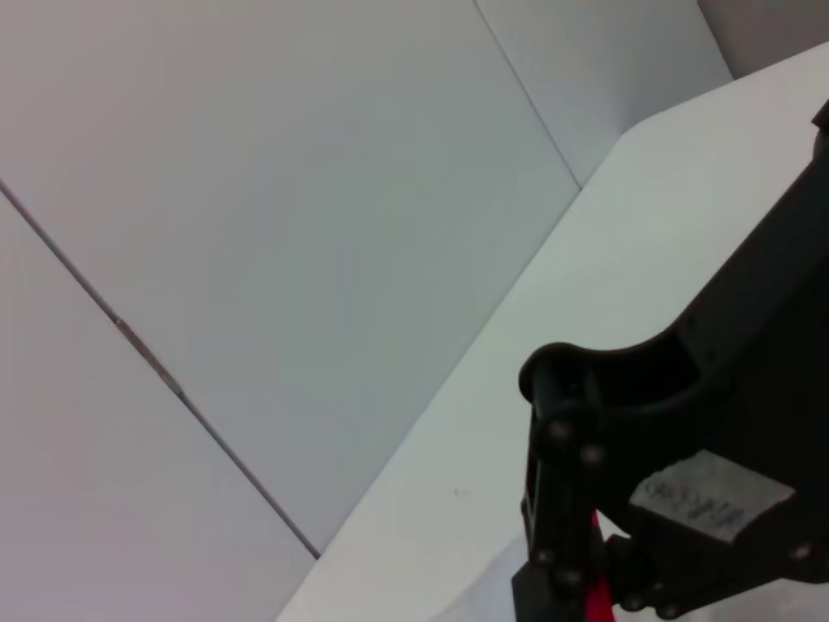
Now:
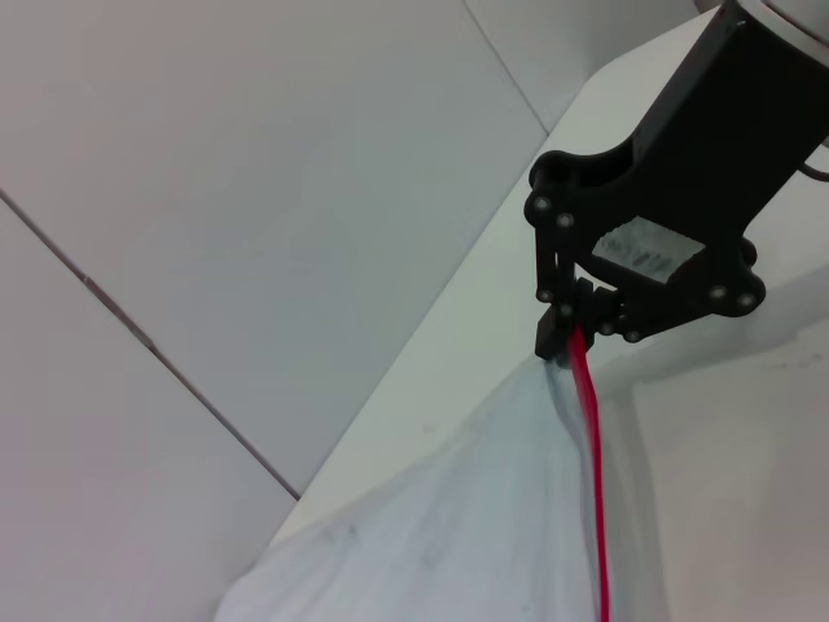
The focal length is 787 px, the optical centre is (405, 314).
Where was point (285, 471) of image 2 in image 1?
[303, 523]
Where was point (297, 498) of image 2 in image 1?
[315, 556]
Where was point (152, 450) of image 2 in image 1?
[172, 498]
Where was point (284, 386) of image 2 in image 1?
[307, 436]
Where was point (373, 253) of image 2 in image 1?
[403, 302]
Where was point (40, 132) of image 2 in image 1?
[82, 171]
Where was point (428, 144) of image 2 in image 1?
[461, 194]
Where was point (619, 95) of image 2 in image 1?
[654, 153]
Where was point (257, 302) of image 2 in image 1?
[285, 349]
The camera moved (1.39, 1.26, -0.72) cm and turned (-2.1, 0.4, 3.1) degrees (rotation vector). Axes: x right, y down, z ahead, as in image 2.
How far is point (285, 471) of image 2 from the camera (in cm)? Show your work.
In image 1: (303, 523)
Lens distortion: small
Without the rotation = (303, 523) rotated by (2.1, -0.4, -3.1) degrees = (309, 498)
Disparity in y = 498 - 471 = 27 px
Pixels from centre = 498 - 314 = 184 px
Depth = (focal length · move down - pixels from centre · move ahead) / disparity = (787 · 1.26 - 184 · (-0.72)) / 27 = (991.62 - (-132.48)) / 27 = 1124.1 / 27 = 41.6 cm
